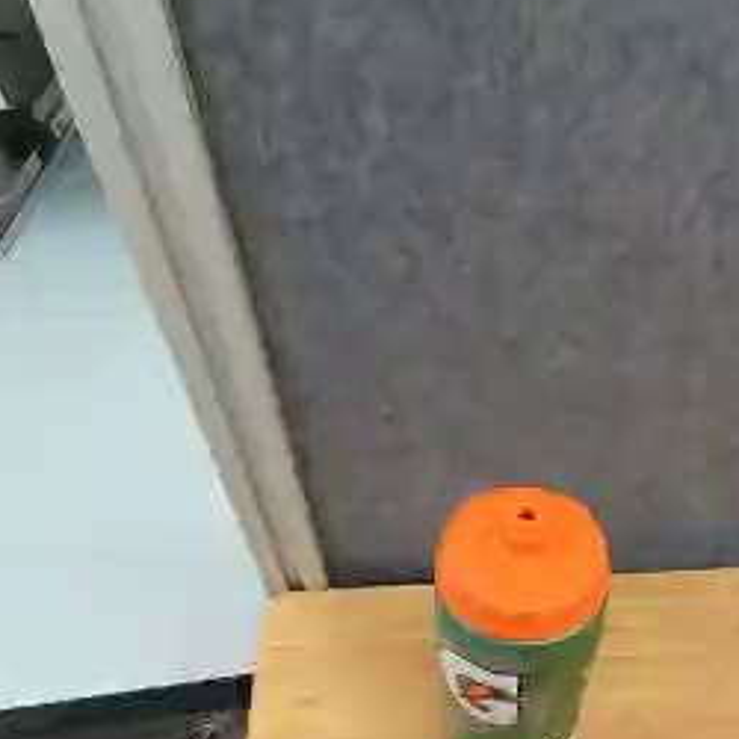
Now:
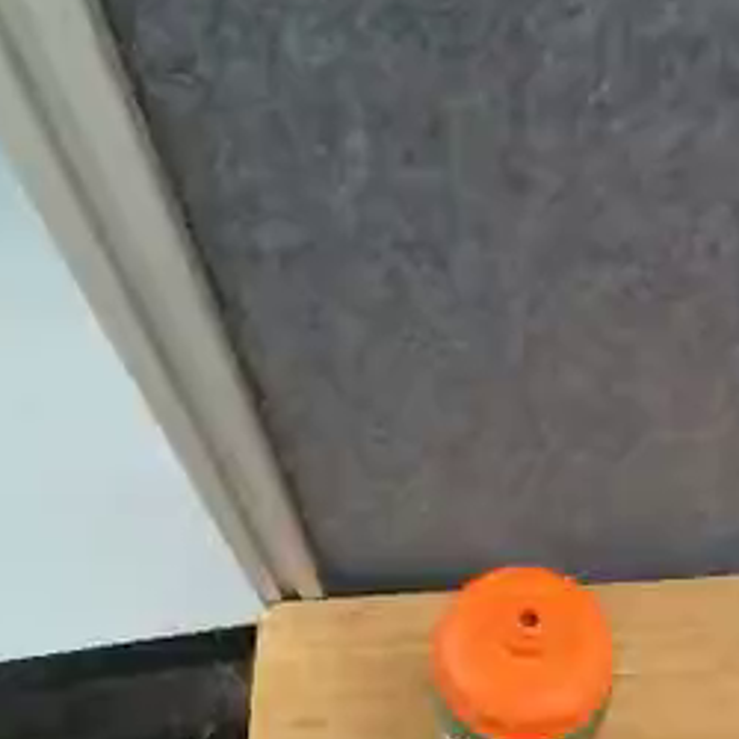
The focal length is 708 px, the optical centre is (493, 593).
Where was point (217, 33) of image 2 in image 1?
[259, 14]
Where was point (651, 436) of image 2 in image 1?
[639, 417]
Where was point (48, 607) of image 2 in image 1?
[47, 655]
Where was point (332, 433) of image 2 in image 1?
[342, 408]
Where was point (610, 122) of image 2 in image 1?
[594, 102]
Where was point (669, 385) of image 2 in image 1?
[654, 364]
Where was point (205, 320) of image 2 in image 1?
[233, 279]
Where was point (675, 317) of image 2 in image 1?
[657, 294]
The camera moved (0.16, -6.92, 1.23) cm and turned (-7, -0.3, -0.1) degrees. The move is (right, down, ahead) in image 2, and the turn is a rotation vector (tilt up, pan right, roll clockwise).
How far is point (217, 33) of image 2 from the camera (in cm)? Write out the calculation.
In image 1: (259, 14)
Lens distortion: small
Corrected for the turn = (259, 14) rotated by (7, 0.3, 0.1) degrees = (237, -146)
Parallax in y = -146 − 33 = -179 px
Pixels from centre = -146 − 593 = -739 px
Depth = (focal length × move down − pixels from centre × move ahead) ÷ parallax = (708 × (-6.92) − (-739) × 1.23) ÷ (-179) = (-4899.36 − (-908.97)) ÷ (-179) = -3990.39 ÷ (-179) = 22.3 cm
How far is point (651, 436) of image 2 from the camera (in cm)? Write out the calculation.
In image 1: (639, 417)
Lens distortion: small
Corrected for the turn = (639, 417) rotated by (7, 0.3, 0.1) degrees = (649, 322)
Parallax in y = 322 − 436 = -114 px
Pixels from centre = 322 − 593 = -271 px
Depth = (focal length × move down − pixels from centre × move ahead) ÷ parallax = (708 × (-6.92) − (-271) × 1.23) ÷ (-114) = (-4899.36 − (-333.33)) ÷ (-114) = -4566.03 ÷ (-114) = 40.1 cm
